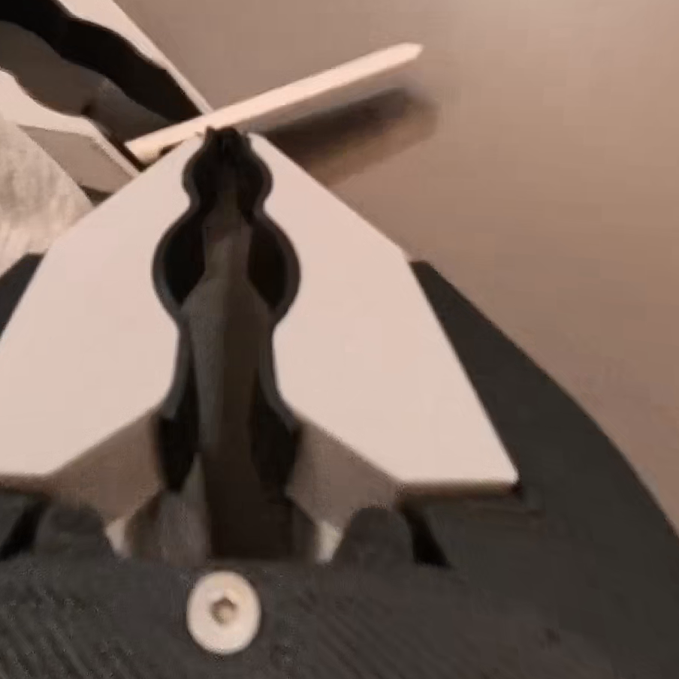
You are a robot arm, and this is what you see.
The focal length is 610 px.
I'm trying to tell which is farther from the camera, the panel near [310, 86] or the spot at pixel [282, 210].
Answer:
That's the panel near [310, 86].
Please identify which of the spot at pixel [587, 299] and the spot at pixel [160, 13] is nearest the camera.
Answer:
the spot at pixel [587, 299]
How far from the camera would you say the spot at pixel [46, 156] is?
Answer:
129 mm, roughly.
